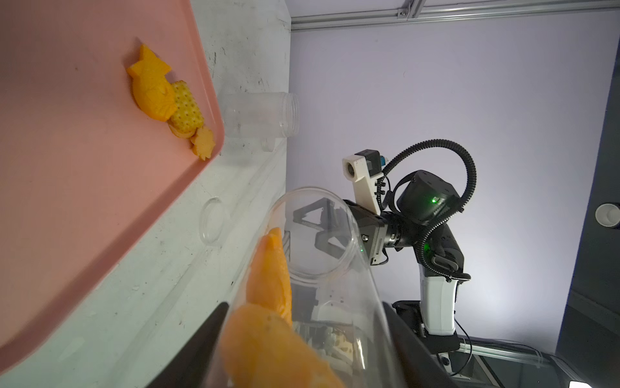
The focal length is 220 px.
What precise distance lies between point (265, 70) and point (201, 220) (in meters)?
0.38

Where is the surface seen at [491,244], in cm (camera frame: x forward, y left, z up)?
(73.1, -63.0, -16.7)

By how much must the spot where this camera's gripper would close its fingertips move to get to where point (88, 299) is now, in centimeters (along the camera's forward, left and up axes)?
(8.6, 18.1, -3.4)

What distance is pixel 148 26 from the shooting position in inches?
8.46

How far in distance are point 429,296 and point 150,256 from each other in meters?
0.45

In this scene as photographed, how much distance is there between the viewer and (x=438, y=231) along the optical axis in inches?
13.80

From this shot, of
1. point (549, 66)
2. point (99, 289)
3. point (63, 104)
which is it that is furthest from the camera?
point (549, 66)

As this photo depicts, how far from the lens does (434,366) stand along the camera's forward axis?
62 millimetres

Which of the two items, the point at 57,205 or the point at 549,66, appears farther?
the point at 549,66

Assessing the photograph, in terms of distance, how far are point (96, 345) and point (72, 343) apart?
22 mm

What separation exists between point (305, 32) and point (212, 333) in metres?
0.90

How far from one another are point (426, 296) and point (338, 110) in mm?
598

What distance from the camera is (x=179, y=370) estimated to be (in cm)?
6.1

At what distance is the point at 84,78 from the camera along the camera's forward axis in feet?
0.54

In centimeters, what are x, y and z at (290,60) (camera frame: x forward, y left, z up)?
(79.3, 5.4, 44.6)

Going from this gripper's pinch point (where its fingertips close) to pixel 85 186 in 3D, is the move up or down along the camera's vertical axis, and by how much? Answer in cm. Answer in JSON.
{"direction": "up", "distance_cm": 5.4}

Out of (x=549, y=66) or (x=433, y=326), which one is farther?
(x=549, y=66)

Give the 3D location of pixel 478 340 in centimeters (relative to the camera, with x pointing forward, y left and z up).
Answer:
(76.4, -61.3, -49.3)

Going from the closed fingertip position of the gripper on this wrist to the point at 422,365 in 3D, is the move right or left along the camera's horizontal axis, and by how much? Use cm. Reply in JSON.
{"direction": "right", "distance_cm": 3.4}

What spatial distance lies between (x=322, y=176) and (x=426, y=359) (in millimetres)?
761

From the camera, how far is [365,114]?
0.77m

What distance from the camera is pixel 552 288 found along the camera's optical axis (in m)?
0.71

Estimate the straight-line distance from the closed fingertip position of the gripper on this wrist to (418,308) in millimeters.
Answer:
541

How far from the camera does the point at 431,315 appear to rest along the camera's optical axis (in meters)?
0.42

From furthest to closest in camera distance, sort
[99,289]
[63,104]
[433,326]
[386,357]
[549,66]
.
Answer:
[549,66], [433,326], [99,289], [63,104], [386,357]

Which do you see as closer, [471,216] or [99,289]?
[99,289]

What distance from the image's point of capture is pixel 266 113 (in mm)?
327
